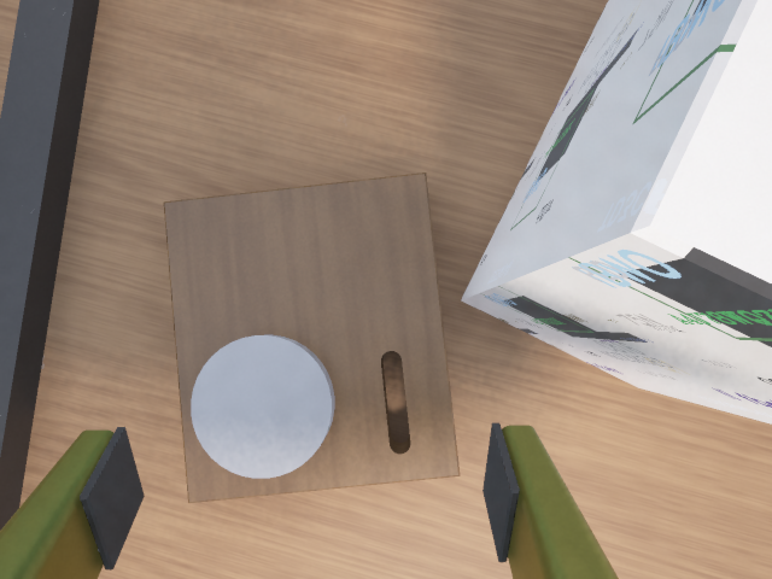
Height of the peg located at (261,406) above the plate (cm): 0.6
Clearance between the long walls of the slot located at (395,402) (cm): 0.5
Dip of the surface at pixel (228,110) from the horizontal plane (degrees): 0
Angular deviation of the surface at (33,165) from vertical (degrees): 90
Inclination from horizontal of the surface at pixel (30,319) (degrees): 90
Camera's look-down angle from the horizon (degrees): 86
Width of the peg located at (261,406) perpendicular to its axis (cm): 3.5
